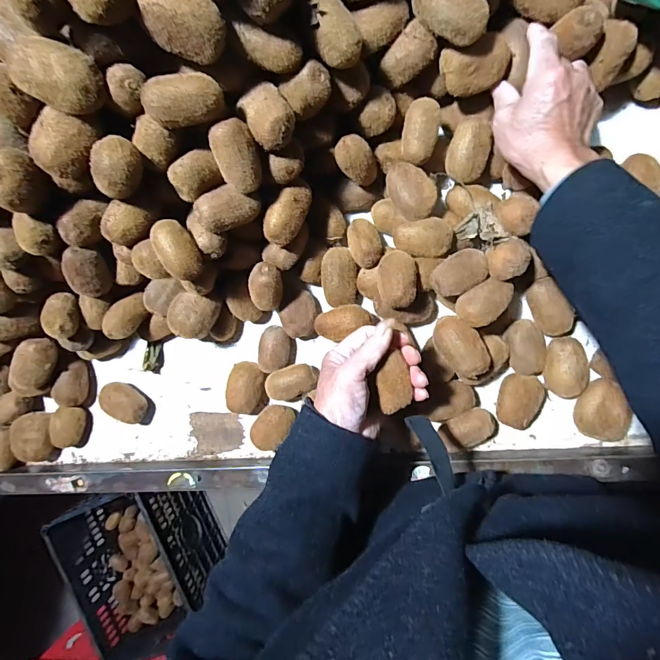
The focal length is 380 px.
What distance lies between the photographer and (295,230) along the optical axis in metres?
0.41

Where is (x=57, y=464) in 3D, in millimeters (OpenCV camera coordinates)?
(-416, 203, 602)

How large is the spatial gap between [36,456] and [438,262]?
0.62 m

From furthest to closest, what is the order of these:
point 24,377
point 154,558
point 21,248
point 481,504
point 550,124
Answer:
point 154,558 → point 24,377 → point 21,248 → point 550,124 → point 481,504

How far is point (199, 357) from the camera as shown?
55.3 cm

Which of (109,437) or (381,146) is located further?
(109,437)

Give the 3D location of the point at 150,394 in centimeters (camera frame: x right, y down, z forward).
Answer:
(-25.5, 9.0, 55.2)

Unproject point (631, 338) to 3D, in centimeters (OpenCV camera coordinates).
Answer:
(22.4, 0.5, 28.2)

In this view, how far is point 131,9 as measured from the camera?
27.5 centimetres

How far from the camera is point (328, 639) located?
19.0 cm

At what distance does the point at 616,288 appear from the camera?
0.943ft

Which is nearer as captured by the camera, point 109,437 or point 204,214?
point 204,214

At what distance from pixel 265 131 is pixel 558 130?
10.22 inches

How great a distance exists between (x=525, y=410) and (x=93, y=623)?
5.047ft

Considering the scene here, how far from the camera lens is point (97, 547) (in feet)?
4.50

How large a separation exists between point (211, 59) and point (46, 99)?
0.440 feet

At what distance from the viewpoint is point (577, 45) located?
0.34 meters

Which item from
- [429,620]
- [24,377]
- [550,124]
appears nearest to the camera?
[429,620]

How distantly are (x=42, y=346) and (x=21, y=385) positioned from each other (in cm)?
7.1

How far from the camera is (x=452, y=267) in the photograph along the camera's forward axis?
1.338 feet

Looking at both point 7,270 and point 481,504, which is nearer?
point 481,504

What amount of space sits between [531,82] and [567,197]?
115mm

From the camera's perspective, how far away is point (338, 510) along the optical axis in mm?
353
